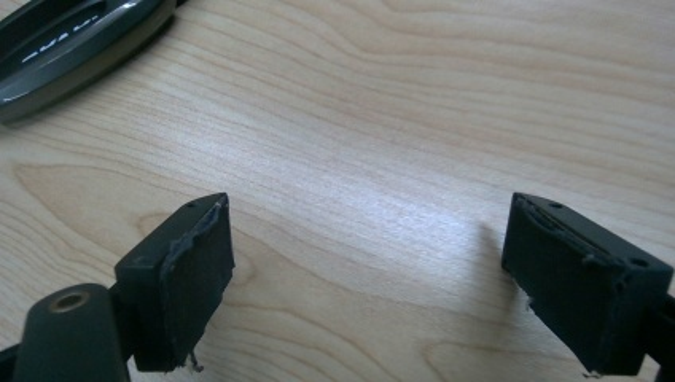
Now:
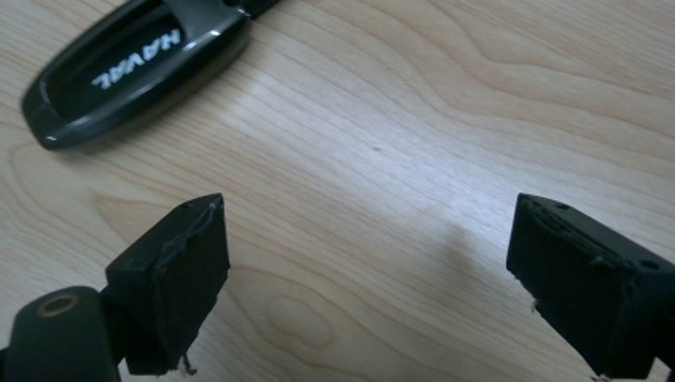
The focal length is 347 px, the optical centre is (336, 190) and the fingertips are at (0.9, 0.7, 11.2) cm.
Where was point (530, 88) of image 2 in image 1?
[438, 29]
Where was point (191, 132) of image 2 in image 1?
[118, 99]
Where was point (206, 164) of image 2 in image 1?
[130, 125]
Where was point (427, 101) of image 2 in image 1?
[342, 49]
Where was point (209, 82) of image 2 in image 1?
[136, 55]
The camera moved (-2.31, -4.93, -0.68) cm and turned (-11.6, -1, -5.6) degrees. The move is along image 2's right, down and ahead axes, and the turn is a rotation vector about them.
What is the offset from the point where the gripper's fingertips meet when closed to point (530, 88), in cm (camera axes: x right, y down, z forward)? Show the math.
In image 1: (438, 29)
Lens distortion: small
Without the rotation = (438, 29) rotated by (11.6, 1, 5.6) degrees = (479, -55)
Disparity in y = -55 − 88 = -143 px
Pixels from centre = -55 − 190 = -245 px
Depth = (focal length × move down − pixels from centre × move ahead) ÷ disparity = (347 × (-4.93) − (-245) × (-0.68)) ÷ (-143) = (-1710.71 − 166.6) ÷ (-143) = -1877.31 ÷ (-143) = 13.1 cm
Right of the camera = (x − centre x) × depth ÷ focal length = (530 − 336) × 13.1 ÷ 347 = 7.3 cm
Down from the camera = (y − centre y) × depth ÷ focal length = (88 − 190) × 13.1 ÷ 347 = -3.9 cm
From the fingertips = (right, down, depth) − fingertips = (7.3, -3.9, 13.1) − (0.9, 0.7, 11.2) = (6.4, -4.6, 1.9) cm
Is that point where the fingertips would close? no
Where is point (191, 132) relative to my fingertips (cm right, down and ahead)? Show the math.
In image 1: (118, 99)
Lens distortion: small
Without the rotation = (118, 99) rotated by (11.6, 1, 5.6) degrees = (122, -3)
Disparity in y = -3 − 132 = -135 px
Pixels from centre = -3 − 190 = -193 px
Depth = (focal length × move down − pixels from centre × move ahead) ÷ disparity = (347 × (-4.93) − (-193) × (-0.68)) ÷ (-135) = (-1710.71 − 131.24) ÷ (-135) = -1841.95 ÷ (-135) = 13.6 cm
Right of the camera = (x − centre x) × depth ÷ focal length = (191 − 336) × 13.6 ÷ 347 = -5.7 cm
Down from the camera = (y − centre y) × depth ÷ focal length = (132 − 190) × 13.6 ÷ 347 = -2.3 cm
From the fingertips = (right, down, depth) − fingertips = (-5.7, -2.3, 13.6) − (0.9, 0.7, 11.2) = (-6.6, -3.0, 2.4) cm
Is that point where the fingertips would close? no
